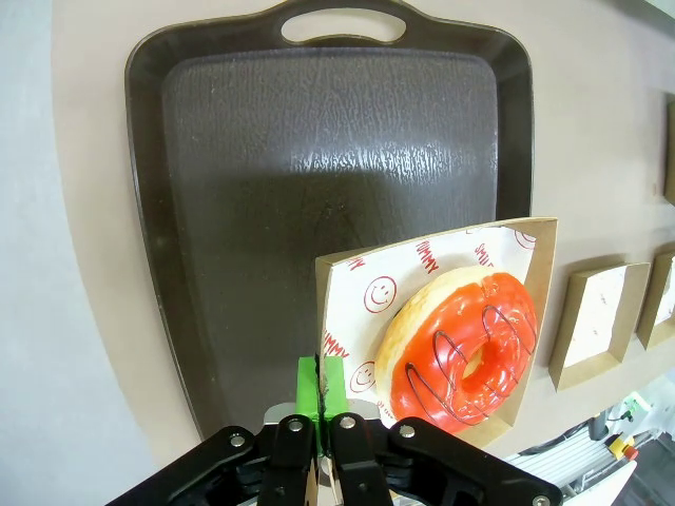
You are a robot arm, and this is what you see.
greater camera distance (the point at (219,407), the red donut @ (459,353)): the point at (219,407)
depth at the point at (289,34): 226 mm
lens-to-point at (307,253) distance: 280 mm
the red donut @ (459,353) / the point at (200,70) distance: 230 mm
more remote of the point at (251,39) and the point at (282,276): the point at (282,276)
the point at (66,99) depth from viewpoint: 207 mm
